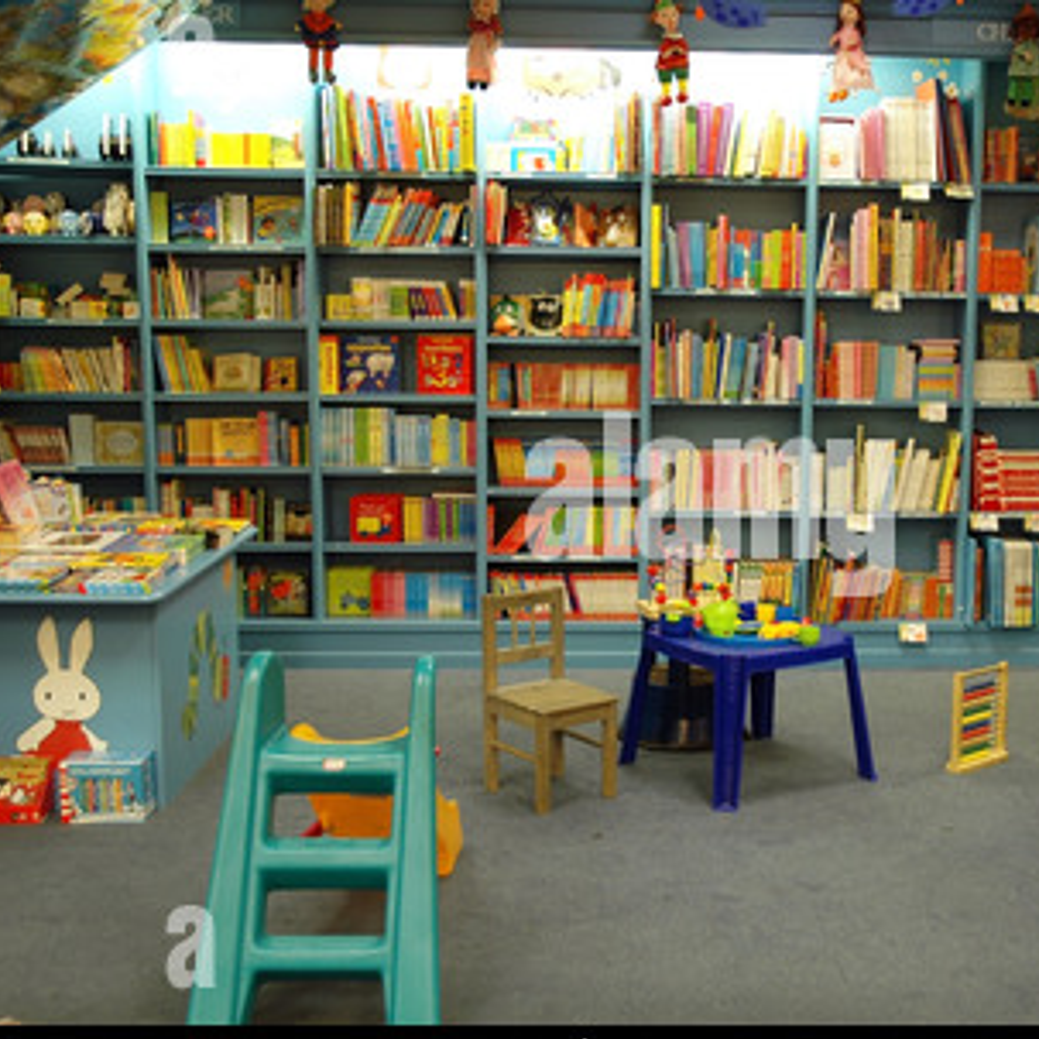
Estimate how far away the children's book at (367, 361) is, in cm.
712.5
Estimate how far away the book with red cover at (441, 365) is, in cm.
710.5
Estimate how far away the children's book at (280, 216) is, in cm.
702.3
